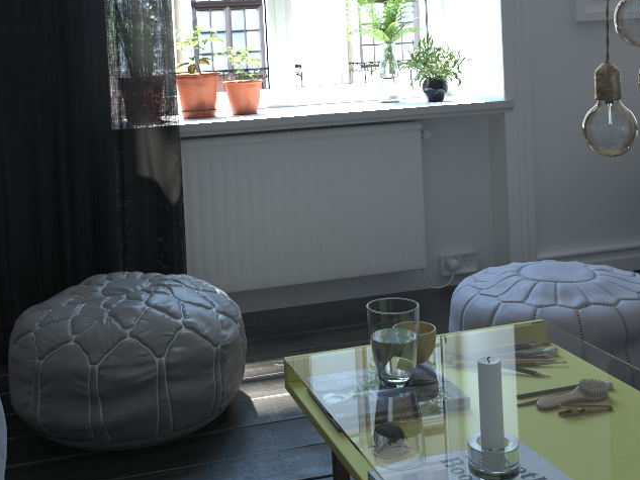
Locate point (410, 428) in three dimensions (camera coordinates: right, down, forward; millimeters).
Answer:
(962, 1980, 10091)

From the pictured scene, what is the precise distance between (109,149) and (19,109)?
328 millimetres

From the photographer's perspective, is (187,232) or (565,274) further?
(187,232)

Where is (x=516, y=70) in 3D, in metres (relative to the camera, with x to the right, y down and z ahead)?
(0.80, -0.69, 3.60)

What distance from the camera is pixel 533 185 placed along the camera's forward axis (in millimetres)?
3710

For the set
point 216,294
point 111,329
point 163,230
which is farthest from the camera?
point 163,230

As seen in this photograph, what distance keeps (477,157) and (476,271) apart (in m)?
0.48

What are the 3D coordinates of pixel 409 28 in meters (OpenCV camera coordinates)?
(0.38, -0.88, 3.68)

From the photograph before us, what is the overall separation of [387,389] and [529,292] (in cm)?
774

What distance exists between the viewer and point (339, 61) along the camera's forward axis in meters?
3.89

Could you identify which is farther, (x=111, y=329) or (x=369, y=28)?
(x=369, y=28)

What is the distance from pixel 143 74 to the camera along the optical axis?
304 centimetres

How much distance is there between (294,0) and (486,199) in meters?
1.18

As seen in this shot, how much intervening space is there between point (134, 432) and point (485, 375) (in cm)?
129

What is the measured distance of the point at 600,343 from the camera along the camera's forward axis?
7.40 ft

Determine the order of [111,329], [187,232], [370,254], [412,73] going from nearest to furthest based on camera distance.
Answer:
[111,329]
[187,232]
[370,254]
[412,73]

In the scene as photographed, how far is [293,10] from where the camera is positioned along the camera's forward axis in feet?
12.4

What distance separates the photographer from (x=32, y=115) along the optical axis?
2.94 m

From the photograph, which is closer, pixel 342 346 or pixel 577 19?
pixel 342 346

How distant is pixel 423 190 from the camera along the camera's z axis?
3619 millimetres

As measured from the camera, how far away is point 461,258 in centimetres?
381

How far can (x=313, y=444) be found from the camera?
2.45 metres

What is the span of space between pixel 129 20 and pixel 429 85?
1307 mm
